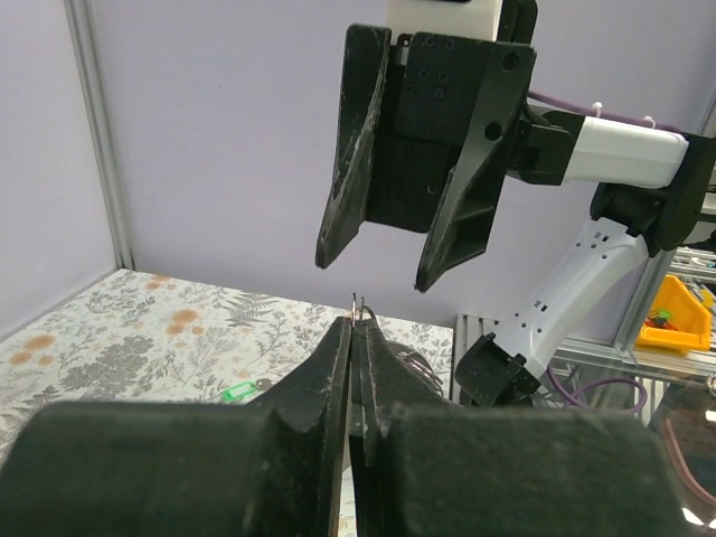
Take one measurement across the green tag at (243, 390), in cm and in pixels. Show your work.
Actual span ≈ 5.1 cm
Edge pixels: (221, 398), (256, 386)
Span in the image = √((256 − 221)² + (398 − 386)²) = 37 px
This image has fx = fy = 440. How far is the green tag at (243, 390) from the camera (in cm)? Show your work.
Depth = focal length × actual span / span in the image = 440 × 5.1 / 37 = 60.6 cm
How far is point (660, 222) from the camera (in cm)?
45.7
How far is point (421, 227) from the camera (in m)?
0.244
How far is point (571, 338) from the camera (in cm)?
81.4
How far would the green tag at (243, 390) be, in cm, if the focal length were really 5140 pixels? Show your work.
Depth = focal length × actual span / span in the image = 5140 × 5.1 / 37 = 708.5 cm
